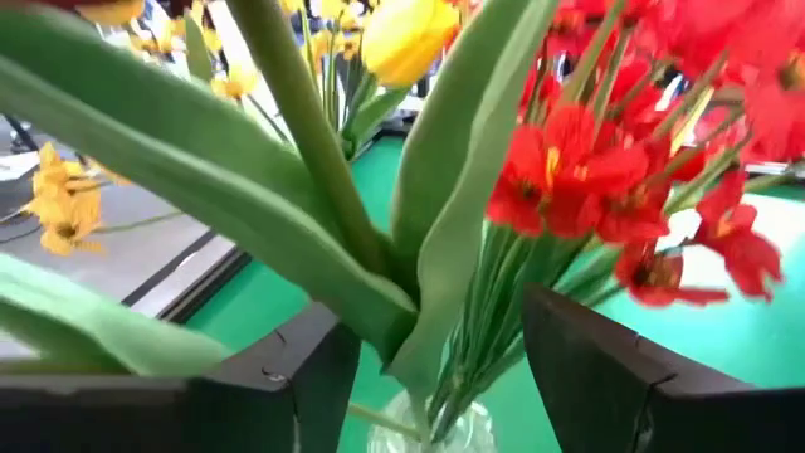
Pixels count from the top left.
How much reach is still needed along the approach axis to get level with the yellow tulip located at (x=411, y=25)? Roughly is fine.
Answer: 8 centimeters
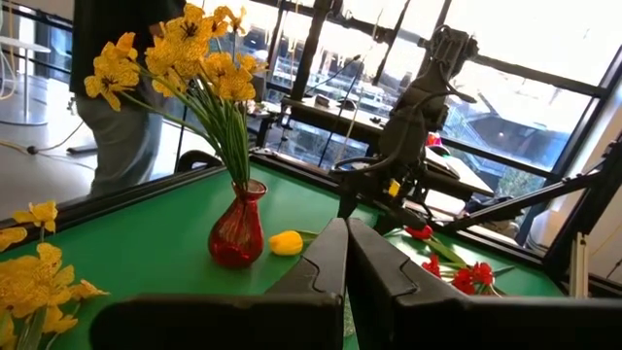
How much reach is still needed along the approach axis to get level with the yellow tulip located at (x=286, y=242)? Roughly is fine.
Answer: 28 centimeters
